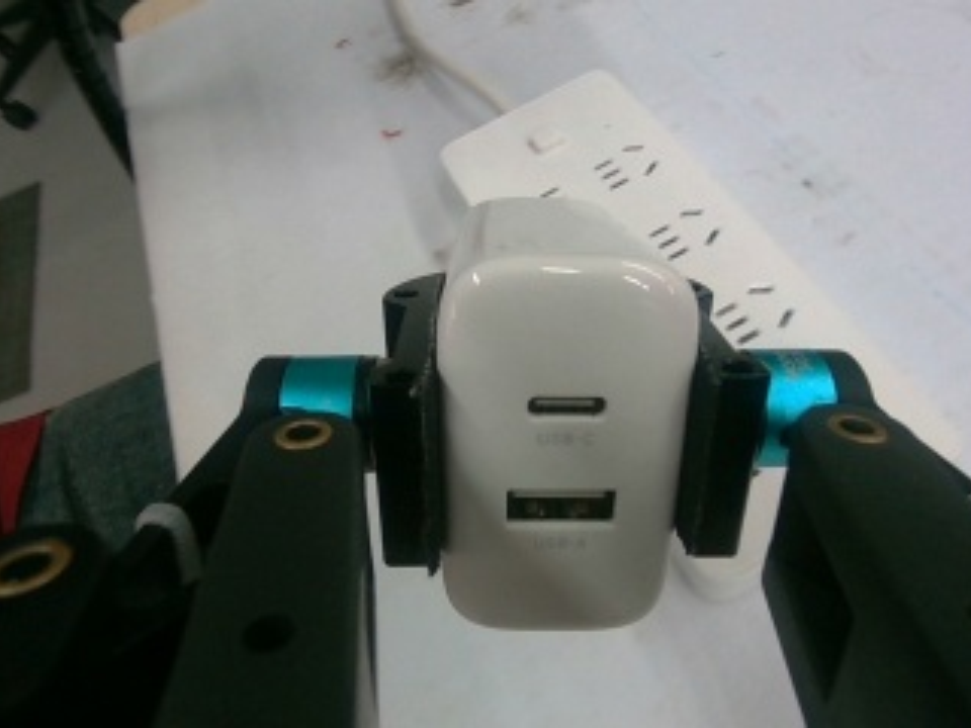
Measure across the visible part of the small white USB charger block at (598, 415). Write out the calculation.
True span ≈ 3.3 cm
Opposite edges: (444, 415), (684, 415)
Apparent span = 684 - 444 = 240 px
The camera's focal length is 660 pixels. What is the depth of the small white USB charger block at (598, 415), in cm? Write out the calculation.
Distance = focal length · true span / apparent span = 660 · 3.3 / 240 = 9.1 cm
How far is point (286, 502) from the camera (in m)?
0.07
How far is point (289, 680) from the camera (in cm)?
4.7
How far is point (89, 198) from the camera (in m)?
1.28
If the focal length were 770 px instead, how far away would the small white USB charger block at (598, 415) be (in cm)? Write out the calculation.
Distance = focal length · true span / apparent span = 770 · 3.3 / 240 = 10.6 cm
